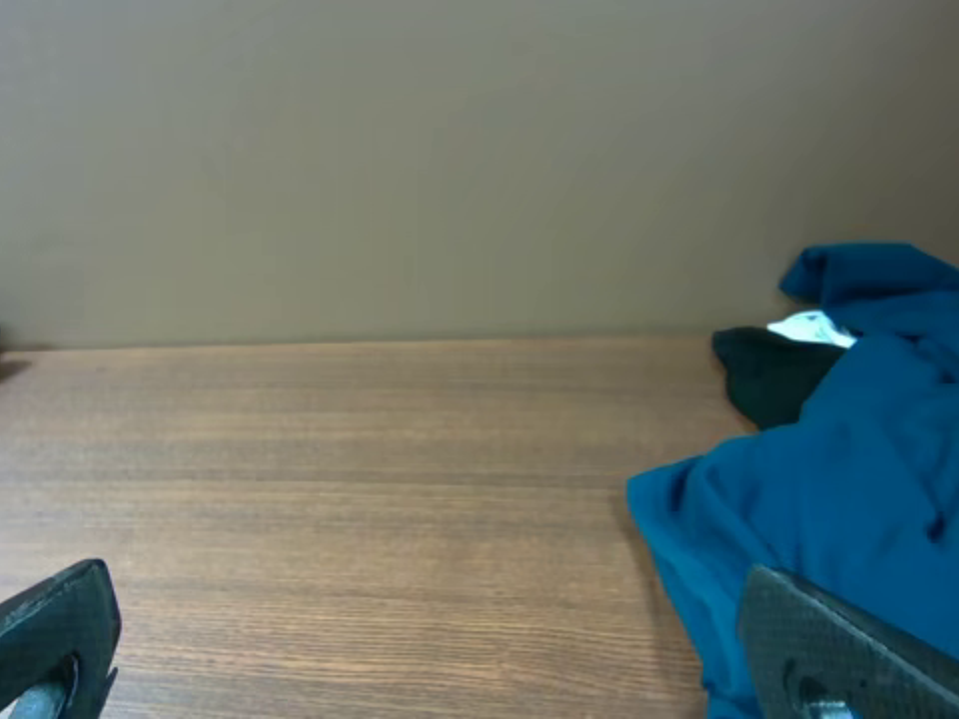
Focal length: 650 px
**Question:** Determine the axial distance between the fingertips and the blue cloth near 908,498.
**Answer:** Approximately 21.0 cm

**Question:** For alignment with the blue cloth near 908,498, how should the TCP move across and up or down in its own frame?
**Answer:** Right: 24.7 cm and down: 13.9 cm

